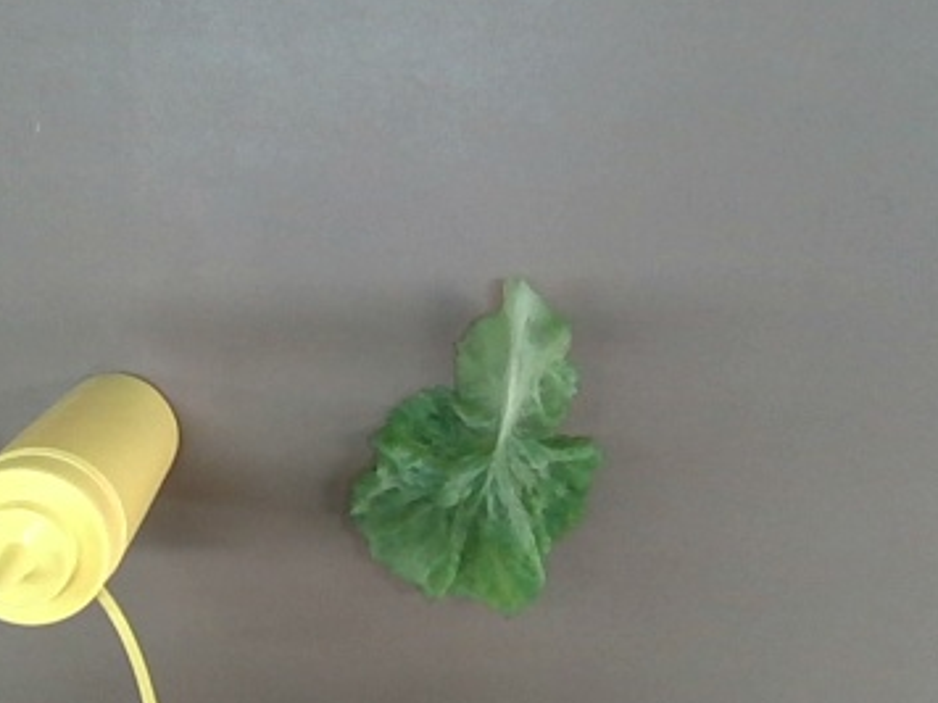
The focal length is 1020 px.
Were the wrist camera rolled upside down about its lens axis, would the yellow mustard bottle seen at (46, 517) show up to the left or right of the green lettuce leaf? Right
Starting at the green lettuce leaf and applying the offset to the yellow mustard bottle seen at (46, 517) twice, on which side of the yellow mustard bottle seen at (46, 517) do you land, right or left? Left
